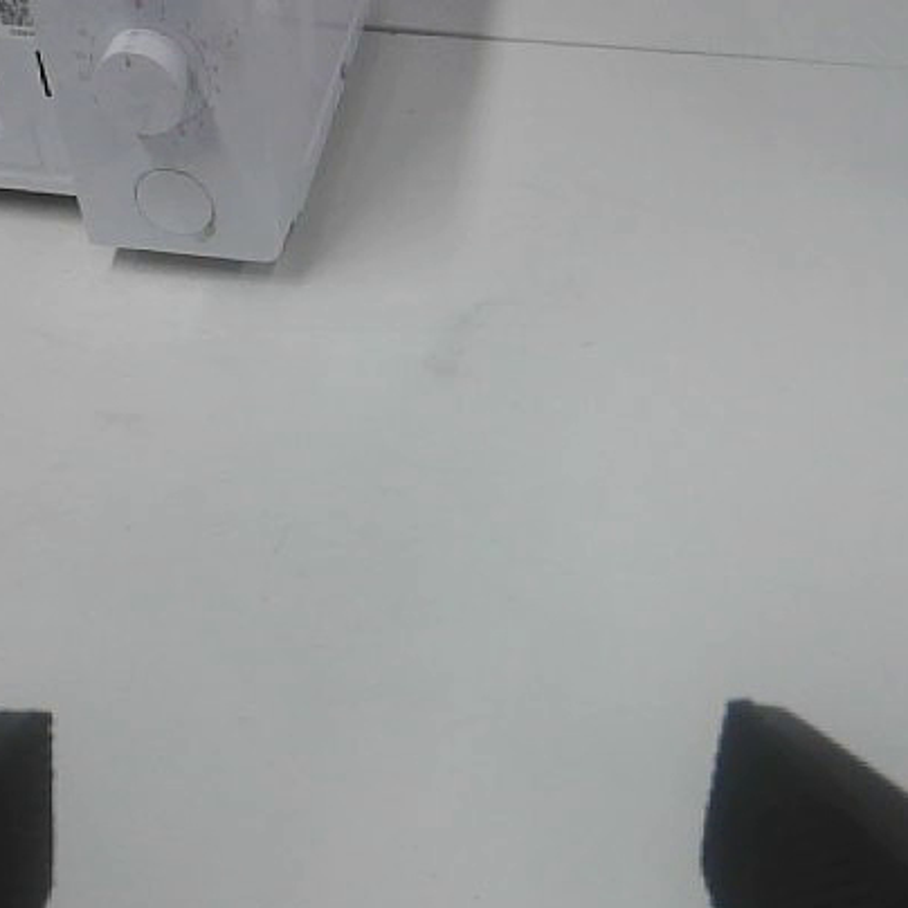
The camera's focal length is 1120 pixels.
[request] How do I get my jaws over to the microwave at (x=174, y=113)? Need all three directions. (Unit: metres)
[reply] Left: 0.075 metres, up: 0.054 metres, forward: 0.374 metres.
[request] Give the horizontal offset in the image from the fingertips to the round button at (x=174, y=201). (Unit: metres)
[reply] Left: 0.084 metres.
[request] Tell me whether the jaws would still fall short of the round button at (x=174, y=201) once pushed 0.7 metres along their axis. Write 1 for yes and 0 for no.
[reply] 0
